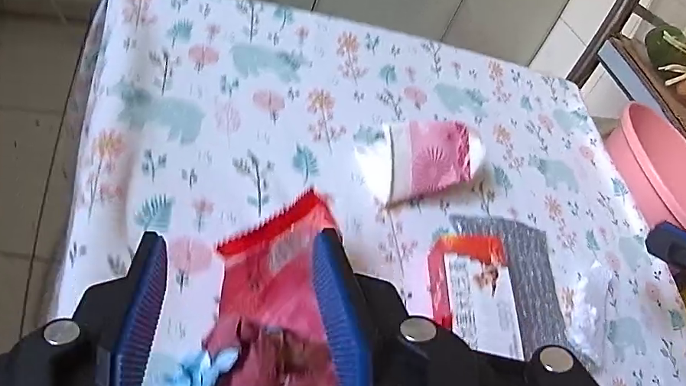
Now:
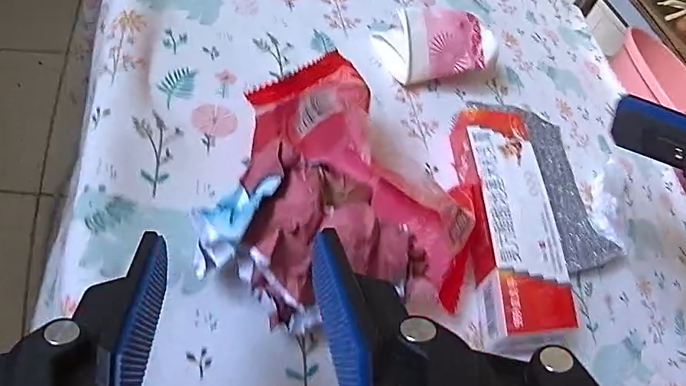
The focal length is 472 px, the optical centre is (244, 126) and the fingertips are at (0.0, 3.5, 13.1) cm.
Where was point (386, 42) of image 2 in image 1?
[370, 156]
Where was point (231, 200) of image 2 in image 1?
[194, 362]
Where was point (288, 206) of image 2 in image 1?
[245, 378]
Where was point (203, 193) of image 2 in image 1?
[174, 333]
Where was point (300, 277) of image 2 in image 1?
out of view
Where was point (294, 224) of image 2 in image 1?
out of view
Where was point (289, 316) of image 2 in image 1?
out of view
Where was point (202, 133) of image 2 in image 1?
[176, 269]
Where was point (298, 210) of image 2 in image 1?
[253, 384]
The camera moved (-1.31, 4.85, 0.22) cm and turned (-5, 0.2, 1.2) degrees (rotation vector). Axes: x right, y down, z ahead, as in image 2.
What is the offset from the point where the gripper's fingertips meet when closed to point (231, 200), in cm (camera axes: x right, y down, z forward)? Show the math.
In image 1: (194, 362)
Lens distortion: too large to triangulate
Estimated depth ≈ 15.8 cm
Right of the camera = (x - centre x) × depth / focal length = (231 - 244) × 15.8 / 472 = -0.4 cm
Down from the camera = (y - centre y) × depth / focal length = (200 - 126) × 15.8 / 472 = 2.5 cm
Offset = (right, down, depth) - fingertips = (-0.4, 2.5, 15.8) - (0.0, 3.5, 13.1) = (-0.4, -1.0, 2.7) cm
Would closing now pinch that exact spot? no
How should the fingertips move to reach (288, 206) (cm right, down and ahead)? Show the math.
In image 1: (245, 378)
Lens distortion: too large to triangulate
Estimated depth ≈ 14.9 cm
Right of the camera = (x - centre x) × depth / focal length = (288 - 244) × 14.9 / 472 = 1.4 cm
Down from the camera = (y - centre y) × depth / focal length = (206 - 126) × 14.9 / 472 = 2.5 cm
Offset = (right, down, depth) - fingertips = (1.4, 2.5, 14.9) - (0.0, 3.5, 13.1) = (1.4, -1.0, 1.8) cm
Would closing now pinch that exact spot? no
